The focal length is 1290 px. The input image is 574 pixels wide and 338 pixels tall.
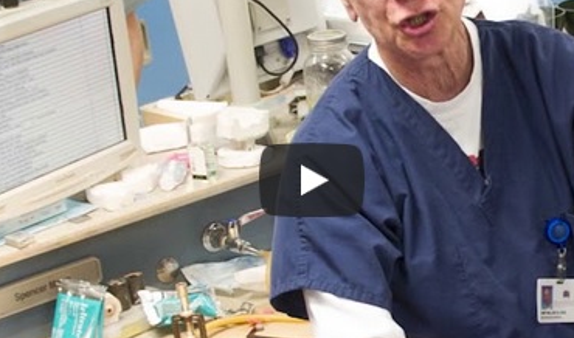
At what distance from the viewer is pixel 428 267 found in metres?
1.71

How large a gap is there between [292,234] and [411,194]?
18 cm

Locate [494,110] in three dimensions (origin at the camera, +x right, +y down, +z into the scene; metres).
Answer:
(0.29, -0.08, 1.77)

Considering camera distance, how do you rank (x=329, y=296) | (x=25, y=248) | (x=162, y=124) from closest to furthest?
(x=329, y=296) < (x=25, y=248) < (x=162, y=124)

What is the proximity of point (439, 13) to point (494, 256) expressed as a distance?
0.34 metres

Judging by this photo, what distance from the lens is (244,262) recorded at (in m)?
2.55

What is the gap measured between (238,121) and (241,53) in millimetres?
257

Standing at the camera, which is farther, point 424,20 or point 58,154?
point 58,154

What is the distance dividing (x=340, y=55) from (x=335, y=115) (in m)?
1.13

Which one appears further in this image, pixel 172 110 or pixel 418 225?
pixel 172 110

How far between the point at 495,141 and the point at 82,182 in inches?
36.3

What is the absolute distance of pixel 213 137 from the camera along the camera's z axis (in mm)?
2582

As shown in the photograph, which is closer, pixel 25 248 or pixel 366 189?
pixel 366 189

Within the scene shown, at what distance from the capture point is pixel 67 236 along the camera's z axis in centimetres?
232

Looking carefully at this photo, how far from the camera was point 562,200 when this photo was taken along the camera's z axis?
1.77m

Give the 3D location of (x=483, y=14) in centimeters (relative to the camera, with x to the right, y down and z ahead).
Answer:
(42, -33, 278)

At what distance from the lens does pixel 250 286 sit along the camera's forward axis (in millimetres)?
2457

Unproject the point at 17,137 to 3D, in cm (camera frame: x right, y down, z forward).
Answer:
(-47, -6, 229)

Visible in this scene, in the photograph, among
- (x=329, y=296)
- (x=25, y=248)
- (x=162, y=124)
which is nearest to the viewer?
(x=329, y=296)

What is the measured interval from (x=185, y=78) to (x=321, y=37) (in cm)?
171

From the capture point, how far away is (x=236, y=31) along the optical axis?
9.21 feet

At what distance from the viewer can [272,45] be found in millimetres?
2968

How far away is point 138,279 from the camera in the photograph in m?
2.43
